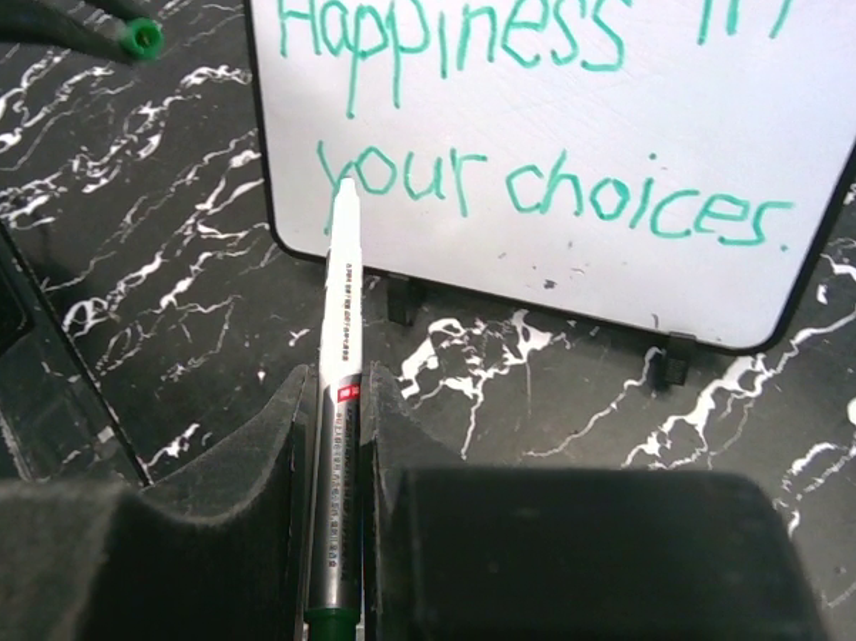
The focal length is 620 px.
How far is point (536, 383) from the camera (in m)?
0.364
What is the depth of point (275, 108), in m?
0.356
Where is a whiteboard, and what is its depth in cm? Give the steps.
Location: (587, 117)
Endpoints: (265, 153), (851, 153)
Span in the image = 851 − 265 = 586 px
Real span ≈ 29.0 cm
Depth = focal length × real span / span in the image = 620 × 29.0 / 586 = 30.7 cm
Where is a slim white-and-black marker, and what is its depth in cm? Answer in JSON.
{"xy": [332, 606], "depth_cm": 10.2}
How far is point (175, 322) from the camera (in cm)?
43.7
